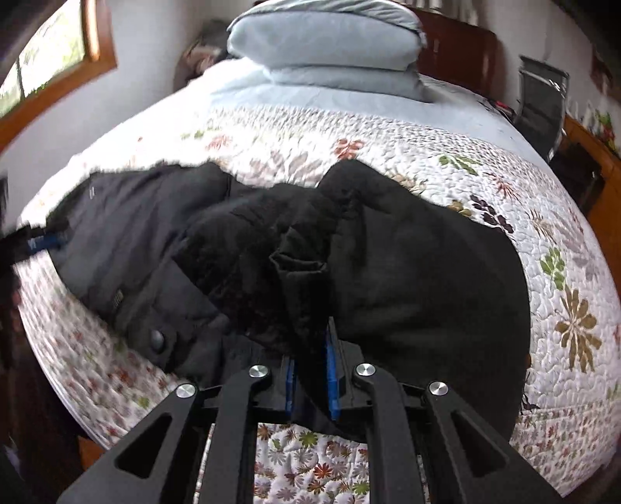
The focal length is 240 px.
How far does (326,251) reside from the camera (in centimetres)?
14.9

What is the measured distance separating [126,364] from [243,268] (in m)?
0.18

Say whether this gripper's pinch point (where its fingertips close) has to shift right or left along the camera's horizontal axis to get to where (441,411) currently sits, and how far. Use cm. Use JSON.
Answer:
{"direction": "right", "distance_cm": 3.9}

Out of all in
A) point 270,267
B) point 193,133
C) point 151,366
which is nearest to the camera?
point 270,267

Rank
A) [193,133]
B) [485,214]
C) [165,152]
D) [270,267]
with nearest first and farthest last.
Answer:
1. [270,267]
2. [485,214]
3. [165,152]
4. [193,133]

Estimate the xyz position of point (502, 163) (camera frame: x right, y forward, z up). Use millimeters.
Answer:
(468, 398, 243)

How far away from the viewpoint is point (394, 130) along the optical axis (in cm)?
47.9

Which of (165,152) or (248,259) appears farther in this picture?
(165,152)

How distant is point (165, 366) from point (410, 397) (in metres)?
0.17

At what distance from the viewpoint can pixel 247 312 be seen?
0.412 feet

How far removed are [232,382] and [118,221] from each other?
282 millimetres

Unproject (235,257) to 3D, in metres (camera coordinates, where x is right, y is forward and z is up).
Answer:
(-0.046, 0.140, 0.004)

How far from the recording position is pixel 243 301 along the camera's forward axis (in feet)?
0.42

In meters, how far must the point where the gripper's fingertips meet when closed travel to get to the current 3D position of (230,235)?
0.08

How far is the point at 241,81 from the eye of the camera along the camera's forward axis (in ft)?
2.53

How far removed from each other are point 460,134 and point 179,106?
3.172ft

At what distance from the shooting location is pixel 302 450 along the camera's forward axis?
0.14m

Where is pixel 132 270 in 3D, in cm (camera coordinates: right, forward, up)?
(-17.9, 19.2, -0.7)

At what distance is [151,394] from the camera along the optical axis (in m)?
0.16

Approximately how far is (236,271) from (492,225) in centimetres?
34.3

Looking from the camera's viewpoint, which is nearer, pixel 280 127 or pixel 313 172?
pixel 313 172

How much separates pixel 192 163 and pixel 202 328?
373 millimetres

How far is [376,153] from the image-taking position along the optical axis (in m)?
0.40

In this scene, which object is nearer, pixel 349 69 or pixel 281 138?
pixel 281 138

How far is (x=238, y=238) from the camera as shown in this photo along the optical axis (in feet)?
0.49

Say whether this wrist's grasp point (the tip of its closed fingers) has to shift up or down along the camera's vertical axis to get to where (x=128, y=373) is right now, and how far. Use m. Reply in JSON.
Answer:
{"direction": "down", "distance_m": 0.072}

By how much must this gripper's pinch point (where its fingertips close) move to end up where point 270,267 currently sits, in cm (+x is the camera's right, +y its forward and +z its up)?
(-2.4, 0.9, 3.4)
